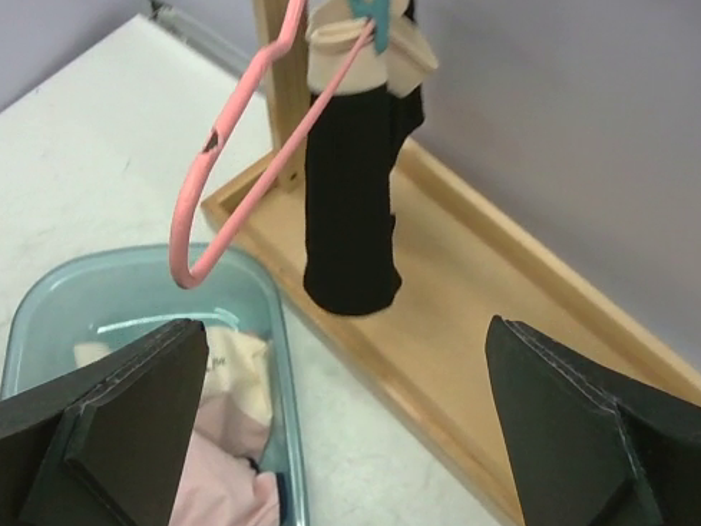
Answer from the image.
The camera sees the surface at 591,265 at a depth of 24.7in.
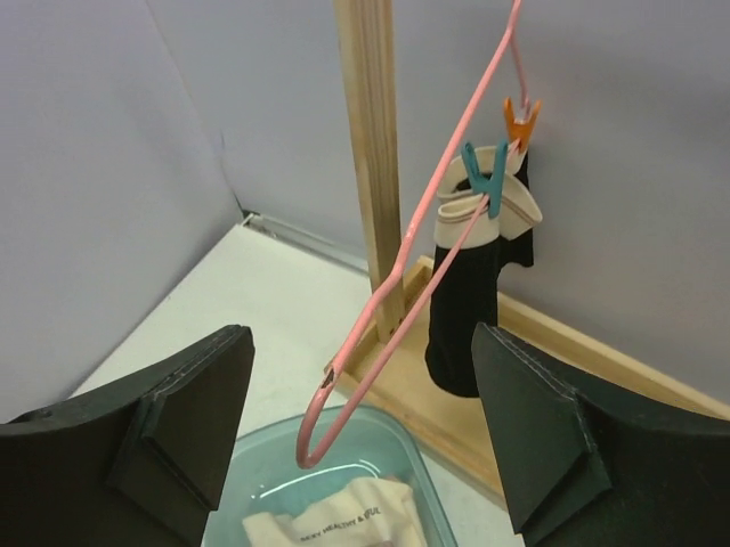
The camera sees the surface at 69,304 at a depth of 24.4in.
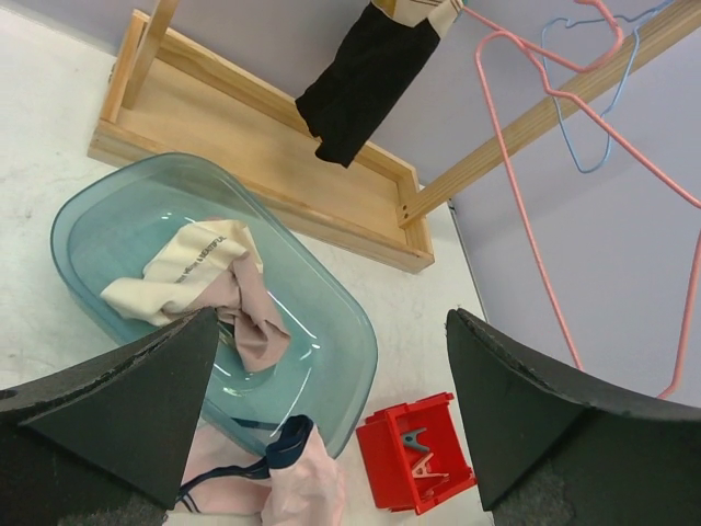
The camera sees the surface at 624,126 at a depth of 32.7in.
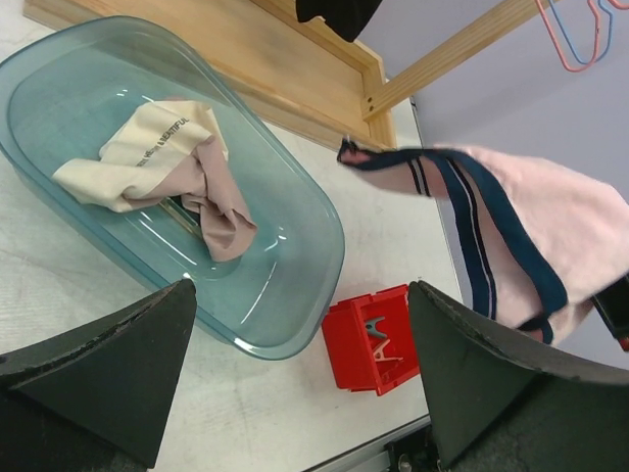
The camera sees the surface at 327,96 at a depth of 28.6in.
